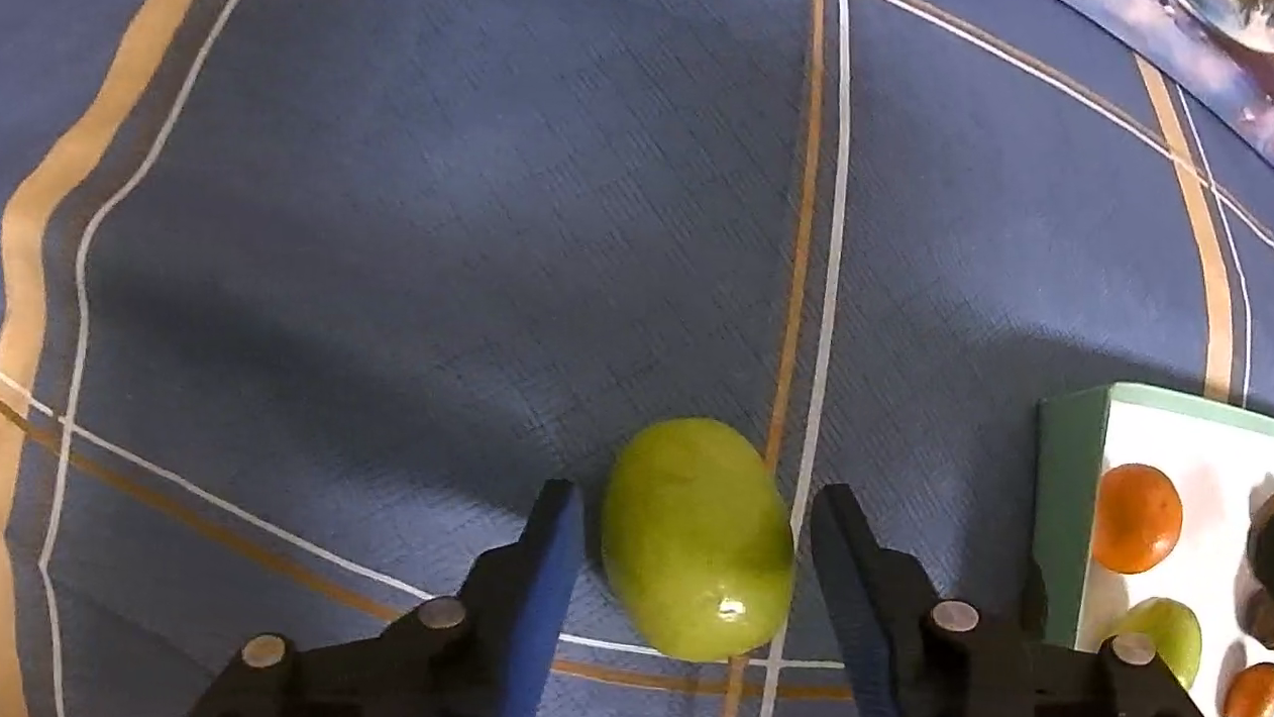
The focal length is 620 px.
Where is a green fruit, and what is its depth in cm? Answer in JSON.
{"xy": [698, 569], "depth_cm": 10.6}
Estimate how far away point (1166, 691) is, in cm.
5.3
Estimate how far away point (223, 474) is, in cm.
11.2
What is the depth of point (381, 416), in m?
0.126
